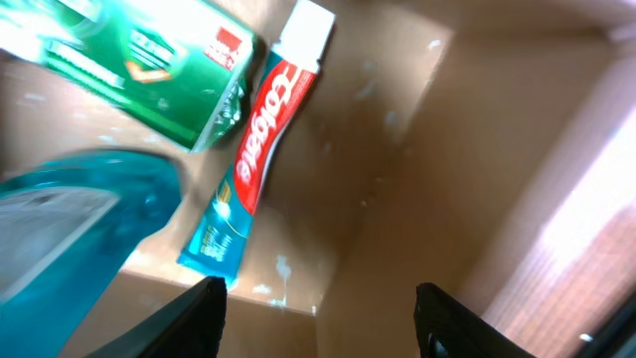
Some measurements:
Q1. Verify: TCP axis passes within 3 centimetres of the toothpaste tube located at (215,248).
(a) Yes
(b) No
A1. (b) No

Q2. In the direction the gripper is pointing, how far off is the toothpaste tube located at (215,248)?
(a) 10.0 centimetres
(b) 2.7 centimetres
(c) 4.2 centimetres
(d) 6.5 centimetres
A2. (d) 6.5 centimetres

